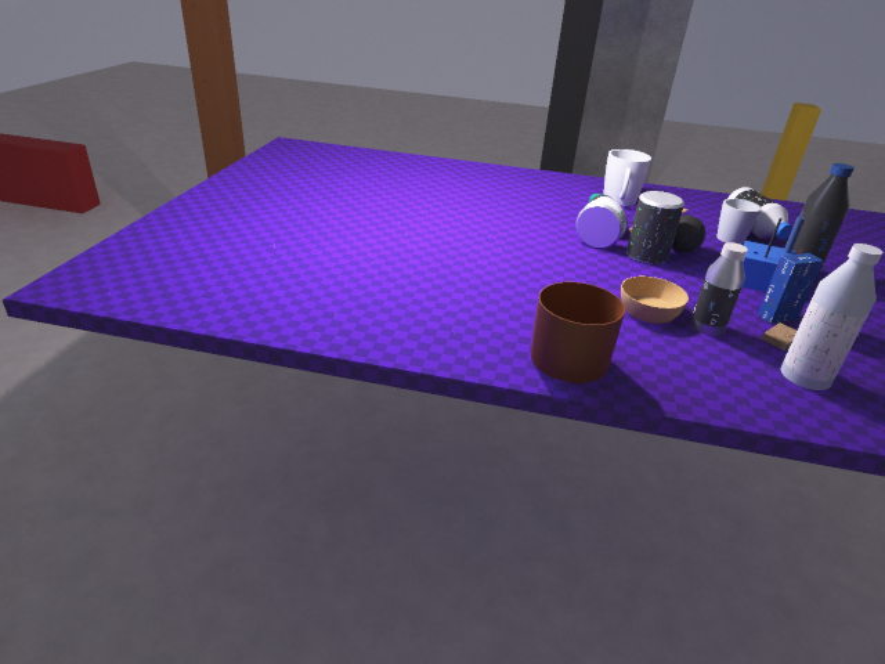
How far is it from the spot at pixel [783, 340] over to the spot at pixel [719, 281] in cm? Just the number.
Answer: 13.0
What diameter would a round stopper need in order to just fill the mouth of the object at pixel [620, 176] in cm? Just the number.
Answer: 8.0
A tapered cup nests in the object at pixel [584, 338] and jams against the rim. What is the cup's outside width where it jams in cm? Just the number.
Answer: 10.4
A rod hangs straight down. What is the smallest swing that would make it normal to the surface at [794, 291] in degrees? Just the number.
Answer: 90
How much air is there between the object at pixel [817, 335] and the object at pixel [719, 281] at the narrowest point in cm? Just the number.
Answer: 8.9
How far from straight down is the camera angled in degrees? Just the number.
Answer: 57
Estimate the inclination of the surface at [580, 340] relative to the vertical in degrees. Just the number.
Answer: 1
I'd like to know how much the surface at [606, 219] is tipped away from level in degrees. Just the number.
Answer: 89
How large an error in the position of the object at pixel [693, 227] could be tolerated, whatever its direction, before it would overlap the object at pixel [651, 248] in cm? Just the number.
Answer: 1.1
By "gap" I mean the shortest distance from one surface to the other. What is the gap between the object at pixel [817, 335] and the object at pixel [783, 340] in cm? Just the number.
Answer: 2.7
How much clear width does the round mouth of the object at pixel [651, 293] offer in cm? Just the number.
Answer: 9.5
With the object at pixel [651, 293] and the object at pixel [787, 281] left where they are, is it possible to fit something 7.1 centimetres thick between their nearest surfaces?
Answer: yes
